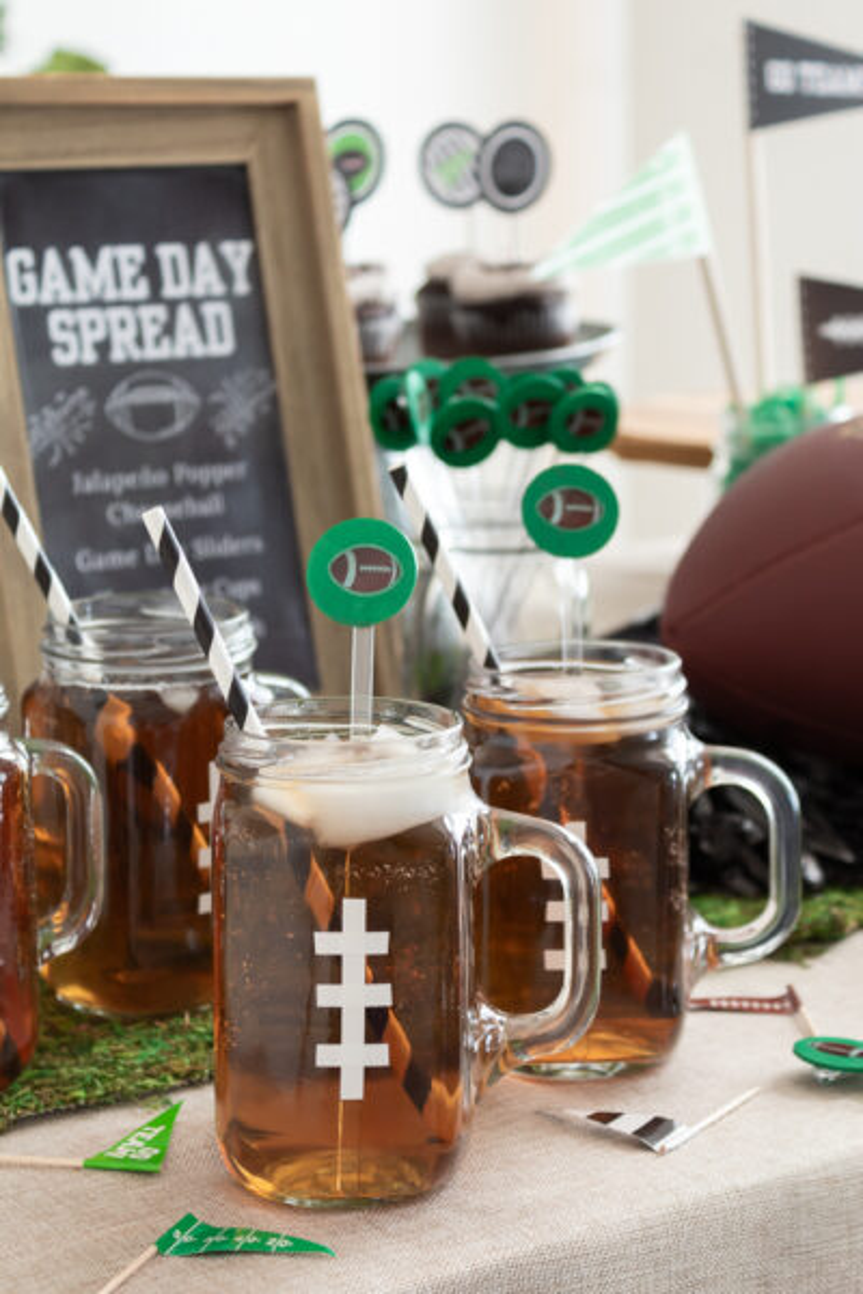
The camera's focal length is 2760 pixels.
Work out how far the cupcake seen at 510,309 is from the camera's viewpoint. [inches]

53.1

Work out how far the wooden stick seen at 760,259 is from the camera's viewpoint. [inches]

52.4

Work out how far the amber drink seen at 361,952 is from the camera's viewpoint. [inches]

26.5

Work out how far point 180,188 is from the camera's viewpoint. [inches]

39.5

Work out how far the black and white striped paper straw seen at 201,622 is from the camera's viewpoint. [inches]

27.6

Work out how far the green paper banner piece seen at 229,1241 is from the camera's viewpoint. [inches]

26.0

